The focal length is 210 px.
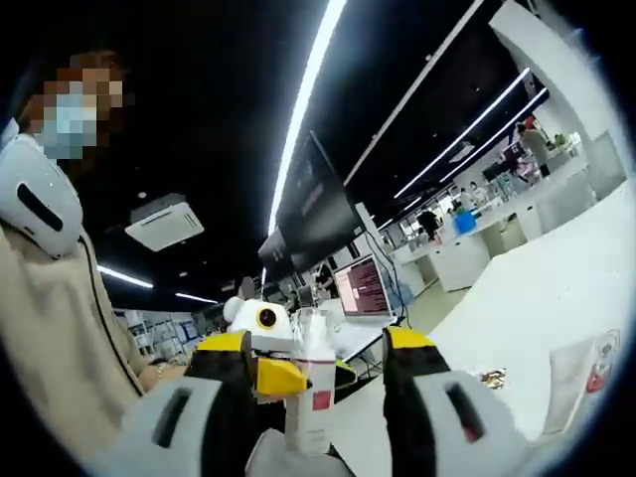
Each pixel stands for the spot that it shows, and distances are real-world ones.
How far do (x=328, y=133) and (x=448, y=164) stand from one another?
4091 mm

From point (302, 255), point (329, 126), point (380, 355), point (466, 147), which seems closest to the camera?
point (302, 255)

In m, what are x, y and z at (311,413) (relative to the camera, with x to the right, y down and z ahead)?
(-0.003, 0.120, 0.105)

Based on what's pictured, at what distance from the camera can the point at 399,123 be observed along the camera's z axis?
2.823m

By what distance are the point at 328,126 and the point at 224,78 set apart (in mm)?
1558

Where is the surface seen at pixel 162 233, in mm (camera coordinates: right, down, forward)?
(-2105, -69, 2297)

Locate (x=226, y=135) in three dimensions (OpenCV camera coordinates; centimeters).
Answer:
(-96.2, -109.4, 188.8)

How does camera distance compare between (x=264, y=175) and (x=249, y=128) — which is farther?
(x=264, y=175)

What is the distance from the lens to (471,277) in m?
2.190

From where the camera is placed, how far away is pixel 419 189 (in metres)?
5.140

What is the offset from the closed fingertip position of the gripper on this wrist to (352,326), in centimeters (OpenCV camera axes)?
(13.2, 29.8, 64.8)

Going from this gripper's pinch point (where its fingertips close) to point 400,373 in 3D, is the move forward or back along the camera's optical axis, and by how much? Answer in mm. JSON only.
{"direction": "back", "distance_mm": 66}

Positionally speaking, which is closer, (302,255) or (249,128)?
(302,255)

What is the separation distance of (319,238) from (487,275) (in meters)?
0.815

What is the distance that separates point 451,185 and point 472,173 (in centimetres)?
75.3

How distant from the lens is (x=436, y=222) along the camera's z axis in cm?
399.9

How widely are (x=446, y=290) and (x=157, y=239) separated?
4321mm

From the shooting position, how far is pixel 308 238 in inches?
32.05

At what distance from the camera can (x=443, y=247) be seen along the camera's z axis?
253.8 centimetres

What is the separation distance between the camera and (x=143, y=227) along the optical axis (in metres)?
1.973

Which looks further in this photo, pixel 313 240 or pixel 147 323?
pixel 147 323

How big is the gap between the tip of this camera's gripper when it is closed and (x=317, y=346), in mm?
24

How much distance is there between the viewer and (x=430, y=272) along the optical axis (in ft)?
11.619

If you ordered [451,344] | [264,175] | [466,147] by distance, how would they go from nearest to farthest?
1. [451,344]
2. [264,175]
3. [466,147]

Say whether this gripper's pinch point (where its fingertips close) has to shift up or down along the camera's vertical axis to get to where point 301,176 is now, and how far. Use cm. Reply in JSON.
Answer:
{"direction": "up", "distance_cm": 27.5}

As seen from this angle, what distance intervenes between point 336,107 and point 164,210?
2440 millimetres

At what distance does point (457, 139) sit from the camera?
3627mm
